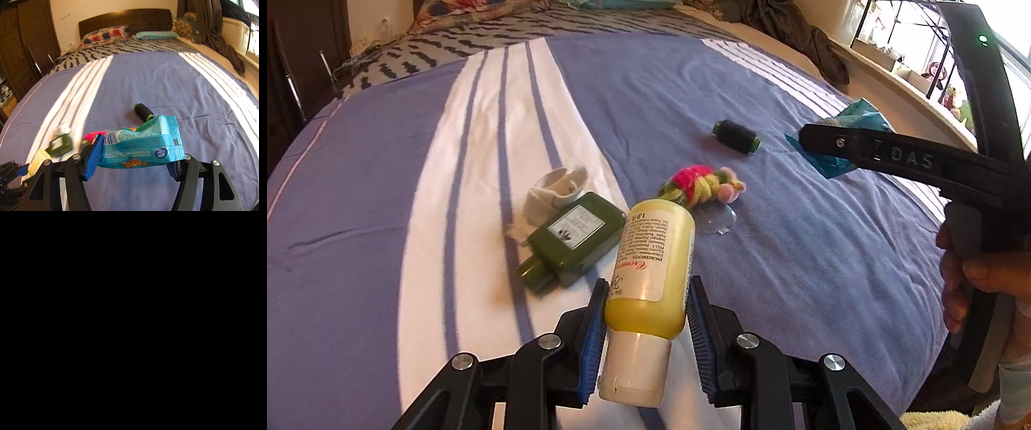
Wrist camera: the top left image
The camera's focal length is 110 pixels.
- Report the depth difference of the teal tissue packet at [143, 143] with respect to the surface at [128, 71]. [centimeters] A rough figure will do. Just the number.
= -38
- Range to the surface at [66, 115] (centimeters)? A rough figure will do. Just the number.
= 31
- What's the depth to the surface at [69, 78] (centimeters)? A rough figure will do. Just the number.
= 54
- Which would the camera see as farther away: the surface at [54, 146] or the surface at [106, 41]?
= surface at [106, 41]
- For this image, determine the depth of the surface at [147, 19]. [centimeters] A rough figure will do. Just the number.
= 122
